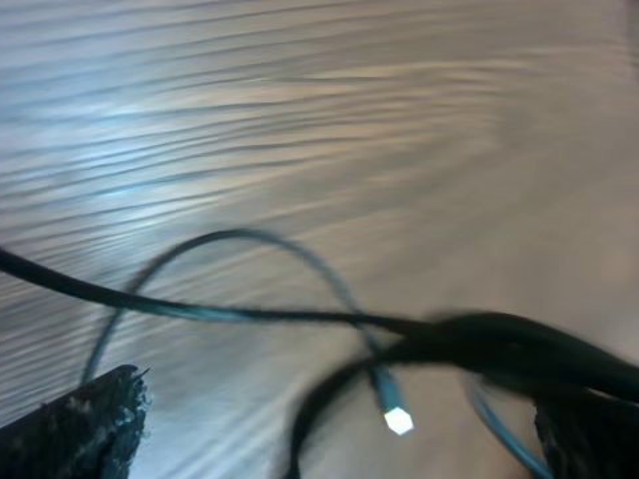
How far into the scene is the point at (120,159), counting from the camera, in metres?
Around 0.201 m.
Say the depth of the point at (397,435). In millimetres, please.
Around 292 mm.
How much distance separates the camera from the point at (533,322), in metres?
Around 0.373 m.
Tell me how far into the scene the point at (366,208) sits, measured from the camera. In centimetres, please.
Around 27.4 cm.
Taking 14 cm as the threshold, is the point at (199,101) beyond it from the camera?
Yes.
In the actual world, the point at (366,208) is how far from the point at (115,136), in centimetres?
Around 14.5 cm.
